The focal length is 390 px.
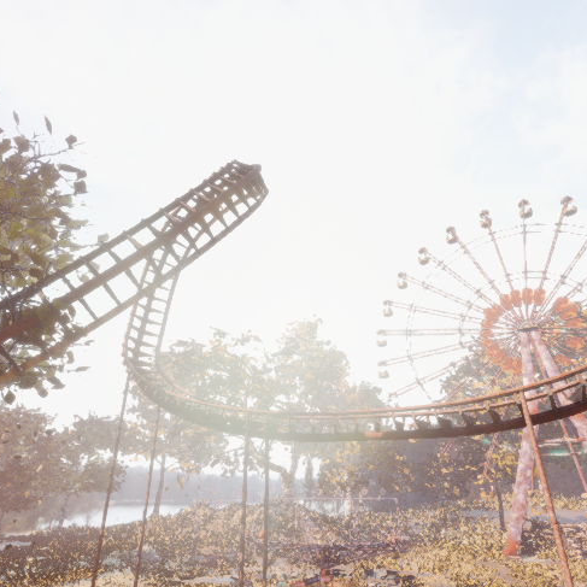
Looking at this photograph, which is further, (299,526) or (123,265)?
(299,526)

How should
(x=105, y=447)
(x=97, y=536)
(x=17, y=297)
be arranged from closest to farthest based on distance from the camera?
1. (x=17, y=297)
2. (x=97, y=536)
3. (x=105, y=447)

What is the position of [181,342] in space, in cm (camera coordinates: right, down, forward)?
(-1384, 623, 4644)

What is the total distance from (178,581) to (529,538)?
39711mm

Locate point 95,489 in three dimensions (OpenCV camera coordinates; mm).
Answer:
(-34274, 34120, 63259)

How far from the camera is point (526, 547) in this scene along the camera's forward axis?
4390cm

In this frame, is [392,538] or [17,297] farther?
[392,538]

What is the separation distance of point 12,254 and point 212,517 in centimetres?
4869

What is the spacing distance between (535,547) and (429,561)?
36.5 feet

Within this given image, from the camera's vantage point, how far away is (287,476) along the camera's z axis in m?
57.2

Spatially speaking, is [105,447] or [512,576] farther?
[105,447]

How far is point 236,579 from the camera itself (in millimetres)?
30500

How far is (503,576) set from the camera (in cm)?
3170

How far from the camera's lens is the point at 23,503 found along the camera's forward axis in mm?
44554

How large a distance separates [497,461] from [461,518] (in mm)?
16249

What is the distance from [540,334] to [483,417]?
15.4 m

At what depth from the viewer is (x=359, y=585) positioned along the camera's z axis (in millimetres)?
23340

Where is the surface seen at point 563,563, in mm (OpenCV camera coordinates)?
(7509, 7577, 10546)

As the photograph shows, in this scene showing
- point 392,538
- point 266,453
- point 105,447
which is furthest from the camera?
point 105,447

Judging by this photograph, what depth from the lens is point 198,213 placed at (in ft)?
49.2

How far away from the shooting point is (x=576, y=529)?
42.7m

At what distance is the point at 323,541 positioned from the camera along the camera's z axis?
152 ft

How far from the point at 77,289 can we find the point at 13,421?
7237 cm
